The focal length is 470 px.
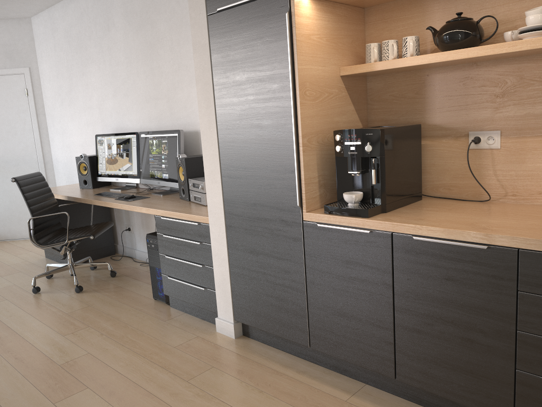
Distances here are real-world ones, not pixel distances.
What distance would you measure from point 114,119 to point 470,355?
12.9 ft

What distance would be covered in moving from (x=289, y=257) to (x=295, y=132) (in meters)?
0.66

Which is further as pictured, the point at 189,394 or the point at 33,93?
the point at 33,93

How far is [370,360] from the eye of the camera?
2214mm

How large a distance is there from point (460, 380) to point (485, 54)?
1343 mm

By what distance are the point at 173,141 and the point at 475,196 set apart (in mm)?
2346

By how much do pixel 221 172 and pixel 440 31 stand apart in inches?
53.4

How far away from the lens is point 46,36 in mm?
5402

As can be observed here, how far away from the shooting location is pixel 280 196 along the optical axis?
7.99ft

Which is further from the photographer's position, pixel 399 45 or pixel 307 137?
pixel 399 45

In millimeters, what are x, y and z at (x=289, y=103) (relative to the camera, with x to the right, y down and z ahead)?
(89, -488, 2283)

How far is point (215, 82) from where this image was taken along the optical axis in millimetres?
2627

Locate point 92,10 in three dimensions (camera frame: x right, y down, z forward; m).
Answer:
(-1.75, -1.88, 4.59)

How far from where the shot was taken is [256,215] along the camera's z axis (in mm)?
2586

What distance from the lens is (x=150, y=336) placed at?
3013mm

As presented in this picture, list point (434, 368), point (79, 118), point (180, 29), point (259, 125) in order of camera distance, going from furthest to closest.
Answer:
point (79, 118) → point (180, 29) → point (259, 125) → point (434, 368)

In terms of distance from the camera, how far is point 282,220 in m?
2.45

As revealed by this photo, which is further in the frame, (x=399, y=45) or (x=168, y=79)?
(x=168, y=79)

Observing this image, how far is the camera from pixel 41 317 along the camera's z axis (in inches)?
136

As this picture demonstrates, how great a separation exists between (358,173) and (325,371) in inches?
41.6

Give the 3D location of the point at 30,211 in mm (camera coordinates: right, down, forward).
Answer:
(-1979, 63, 3862)

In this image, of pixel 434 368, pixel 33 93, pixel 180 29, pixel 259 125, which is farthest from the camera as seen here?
pixel 33 93

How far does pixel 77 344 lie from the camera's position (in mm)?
2980
